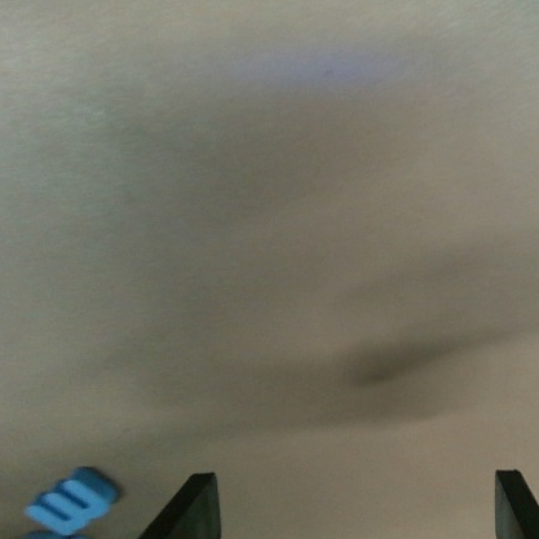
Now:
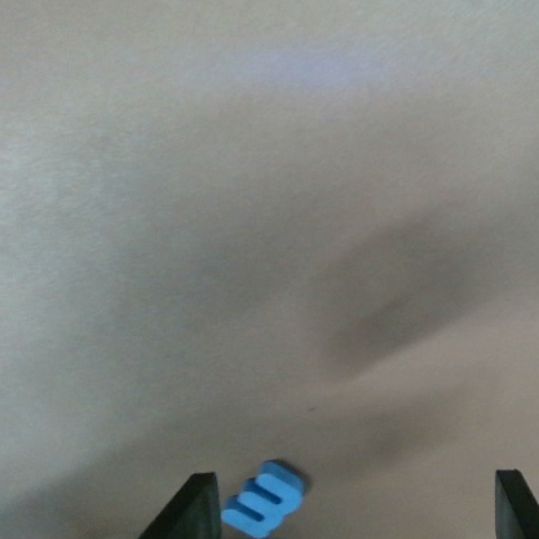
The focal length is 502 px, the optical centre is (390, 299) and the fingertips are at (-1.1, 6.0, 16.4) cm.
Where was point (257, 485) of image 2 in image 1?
[67, 488]
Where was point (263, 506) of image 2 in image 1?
[69, 508]
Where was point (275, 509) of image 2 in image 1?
[81, 513]
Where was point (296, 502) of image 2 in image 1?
[102, 508]
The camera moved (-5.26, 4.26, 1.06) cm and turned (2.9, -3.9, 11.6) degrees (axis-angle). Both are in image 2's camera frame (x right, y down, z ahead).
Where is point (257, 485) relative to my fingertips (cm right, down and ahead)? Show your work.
In image 1: (67, 488)
Lens distortion: small
Corrected for the turn = (67, 488) rotated by (-2.9, 3.9, -11.6) degrees = (152, 567)
Parallax in x = 152 − 257 = -105 px
Pixels from centre = 152 − 390 = -238 px
Depth = (focal length × move right − pixels from centre × move ahead) ÷ parallax = (502 × (-5.26) − (-238) × 1.06) ÷ (-105) = (-2640.52 − (-252.28)) ÷ (-105) = -2388.24 ÷ (-105) = 22.7 cm
Right of the camera = (x − centre x) × depth ÷ focal length = (257 − 390) × 22.7 ÷ 502 = -6.0 cm
Down from the camera = (y − centre y) × depth ÷ focal length = (485 − 299) × 22.7 ÷ 502 = 8.4 cm
From the fingertips = (right, down, depth) − fingertips = (-6.0, 8.4, 22.7) − (-1.1, 6.0, 16.4) = (-4.9, 2.4, 6.3) cm
Between the fingers? no
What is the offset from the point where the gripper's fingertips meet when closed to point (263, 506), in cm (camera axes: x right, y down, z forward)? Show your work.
In image 1: (69, 508)
Lens distortion: small
Corrected for the turn = (69, 508) rotated by (-2.9, 3.9, -11.6) degrees = (157, 587)
Parallax in x = 157 − 263 = -106 px
Pixels from centre = 157 − 390 = -233 px
Depth = (focal length × move right − pixels from centre × move ahead) ÷ parallax = (502 × (-5.26) − (-233) × 1.06) ÷ (-106) = (-2640.52 − (-246.98)) ÷ (-106) = -2393.54 ÷ (-106) = 22.6 cm
Right of the camera = (x − centre x) × depth ÷ focal length = (263 − 390) × 22.6 ÷ 502 = -5.7 cm
Down from the camera = (y − centre y) × depth ÷ focal length = (506 − 299) × 22.6 ÷ 502 = 9.3 cm
From the fingertips = (right, down, depth) − fingertips = (-5.7, 9.3, 22.6) − (-1.1, 6.0, 16.4) = (-4.6, 3.3, 6.2) cm
Between the fingers? no
